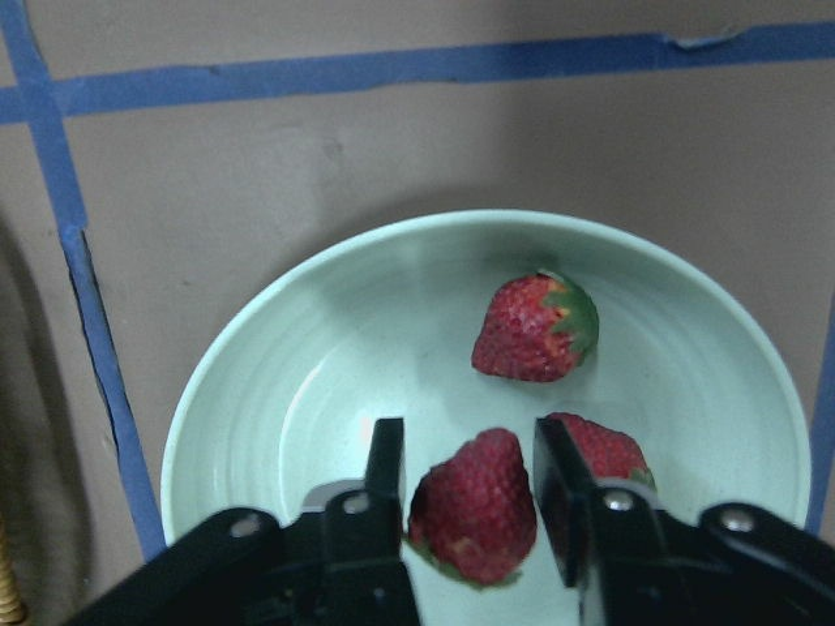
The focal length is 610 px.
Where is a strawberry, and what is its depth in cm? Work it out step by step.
Location: (471, 515)
Endpoints: (444, 564), (519, 446)
Apparent size = sqrt((519 - 444)^2 + (564 - 446)^2) = 140 px
True size: about 3.5 cm
Depth = focal length * true size / apparent size = 610 * 3.5 / 140 = 15.2 cm
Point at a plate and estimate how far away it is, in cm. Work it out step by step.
Location: (363, 333)
Endpoints: (191, 379), (783, 363)
Apparent size = sqrt((783 - 191)^2 + (379 - 363)^2) = 592 px
True size: about 16.7 cm
Depth = focal length * true size / apparent size = 610 * 16.7 / 592 = 17.2 cm
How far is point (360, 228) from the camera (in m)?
0.184
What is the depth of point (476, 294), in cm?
18.1
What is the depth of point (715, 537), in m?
0.104
